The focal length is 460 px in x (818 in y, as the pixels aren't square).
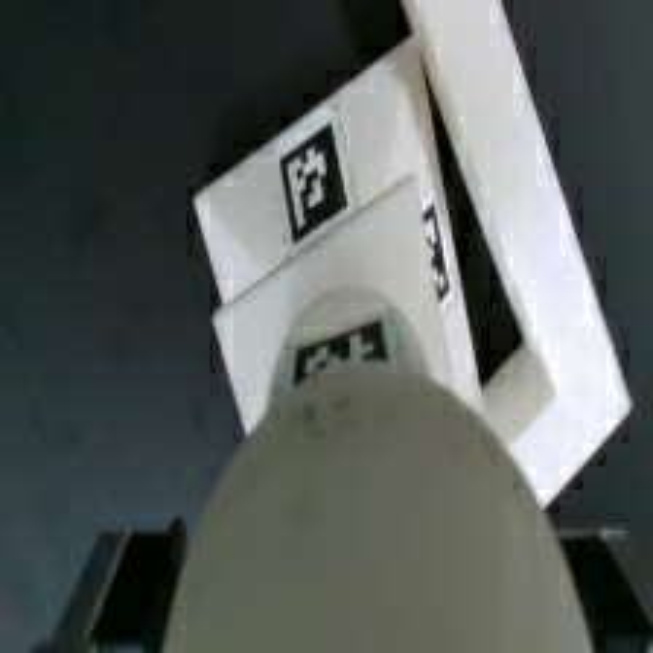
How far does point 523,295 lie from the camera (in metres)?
0.153

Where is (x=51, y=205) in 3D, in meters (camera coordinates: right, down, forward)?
(-0.109, -0.025, 0.180)

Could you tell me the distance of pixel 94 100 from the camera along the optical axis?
6.79 inches

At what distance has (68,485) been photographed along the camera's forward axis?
0.203 m

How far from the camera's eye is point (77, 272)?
185 mm

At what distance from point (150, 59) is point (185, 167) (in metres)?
0.024

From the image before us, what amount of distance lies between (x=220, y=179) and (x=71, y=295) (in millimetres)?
72

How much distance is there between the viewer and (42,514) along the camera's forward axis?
0.206 meters

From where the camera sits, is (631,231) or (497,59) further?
(631,231)

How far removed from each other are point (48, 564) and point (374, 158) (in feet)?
0.589

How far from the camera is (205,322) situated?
0.188 metres

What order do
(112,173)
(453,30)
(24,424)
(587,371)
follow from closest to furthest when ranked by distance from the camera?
(453,30) → (587,371) → (112,173) → (24,424)

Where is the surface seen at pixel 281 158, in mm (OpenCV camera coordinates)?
(-18, -32, 162)

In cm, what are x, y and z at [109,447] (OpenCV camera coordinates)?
(-9.6, 3.1, 19.9)

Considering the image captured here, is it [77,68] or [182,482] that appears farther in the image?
[182,482]

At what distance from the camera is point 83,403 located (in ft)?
0.642

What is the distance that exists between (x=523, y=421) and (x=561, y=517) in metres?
0.058

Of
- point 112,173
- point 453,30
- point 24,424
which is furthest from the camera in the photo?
point 24,424

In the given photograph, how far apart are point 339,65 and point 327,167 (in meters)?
0.025

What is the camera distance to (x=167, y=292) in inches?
7.32

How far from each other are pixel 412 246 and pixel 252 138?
83mm

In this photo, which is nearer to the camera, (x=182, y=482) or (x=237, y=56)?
(x=237, y=56)

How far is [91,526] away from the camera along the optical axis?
207 mm
